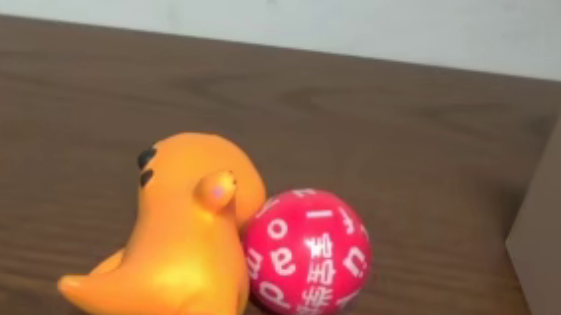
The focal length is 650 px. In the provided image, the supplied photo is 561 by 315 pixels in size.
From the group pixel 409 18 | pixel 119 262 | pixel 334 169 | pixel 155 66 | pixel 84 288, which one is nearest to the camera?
pixel 84 288

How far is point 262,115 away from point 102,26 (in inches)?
8.13

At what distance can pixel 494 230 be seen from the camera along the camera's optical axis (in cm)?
41.6

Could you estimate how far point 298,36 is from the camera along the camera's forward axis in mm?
610

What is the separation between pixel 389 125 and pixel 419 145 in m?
0.031

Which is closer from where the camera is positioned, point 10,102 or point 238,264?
point 238,264

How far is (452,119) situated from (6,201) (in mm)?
352

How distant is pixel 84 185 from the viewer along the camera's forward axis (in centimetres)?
39.5

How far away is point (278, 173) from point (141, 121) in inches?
4.41

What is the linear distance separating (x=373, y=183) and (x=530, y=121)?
19.3 centimetres

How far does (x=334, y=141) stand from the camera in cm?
48.2

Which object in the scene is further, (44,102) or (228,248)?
(44,102)

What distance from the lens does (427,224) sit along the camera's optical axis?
1.352 feet

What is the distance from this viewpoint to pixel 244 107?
50.8cm

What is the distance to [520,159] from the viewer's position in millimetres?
498

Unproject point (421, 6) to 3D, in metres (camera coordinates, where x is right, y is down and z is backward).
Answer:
(0.128, -0.138, -0.596)

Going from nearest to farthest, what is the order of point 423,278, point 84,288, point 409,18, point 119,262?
point 84,288 → point 119,262 → point 423,278 → point 409,18

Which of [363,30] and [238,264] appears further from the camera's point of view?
[363,30]

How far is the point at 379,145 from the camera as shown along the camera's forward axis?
0.489 m

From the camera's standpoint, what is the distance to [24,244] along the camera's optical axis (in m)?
0.343

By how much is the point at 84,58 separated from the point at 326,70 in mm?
213

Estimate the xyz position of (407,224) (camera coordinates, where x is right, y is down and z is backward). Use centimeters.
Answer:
(7.9, 4.2, -40.9)

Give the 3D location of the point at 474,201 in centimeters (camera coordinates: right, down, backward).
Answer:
(13.1, 3.0, -44.2)
